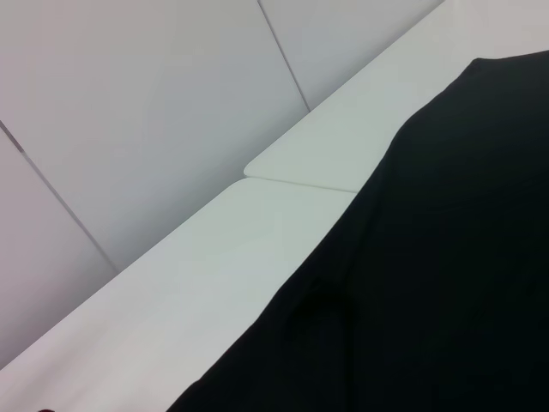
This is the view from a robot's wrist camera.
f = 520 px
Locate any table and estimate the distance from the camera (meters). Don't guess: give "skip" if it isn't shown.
258,258, 0.55 meters

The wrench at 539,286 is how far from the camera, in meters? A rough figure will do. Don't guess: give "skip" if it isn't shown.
skip

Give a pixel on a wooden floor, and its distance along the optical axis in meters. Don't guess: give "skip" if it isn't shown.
skip

